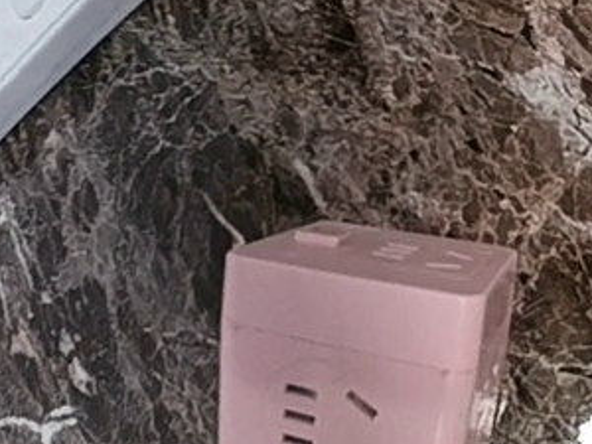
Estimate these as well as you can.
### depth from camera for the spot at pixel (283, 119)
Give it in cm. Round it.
The depth is 20 centimeters.

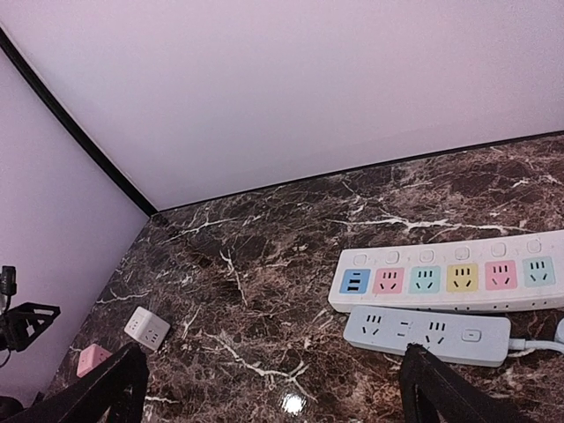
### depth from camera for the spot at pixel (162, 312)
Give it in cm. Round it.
The depth is 55 centimeters.

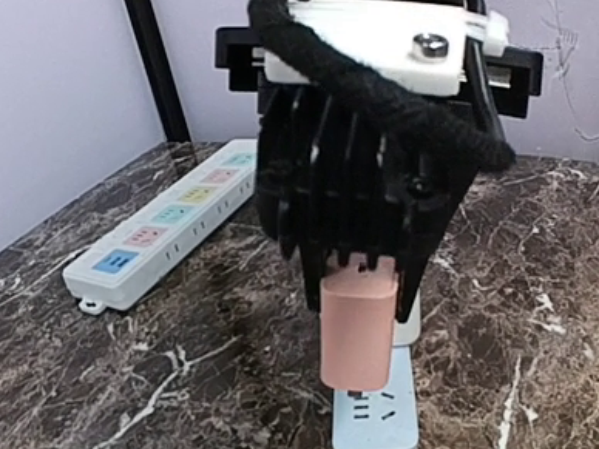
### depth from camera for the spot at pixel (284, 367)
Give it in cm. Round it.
The depth is 34 centimeters.

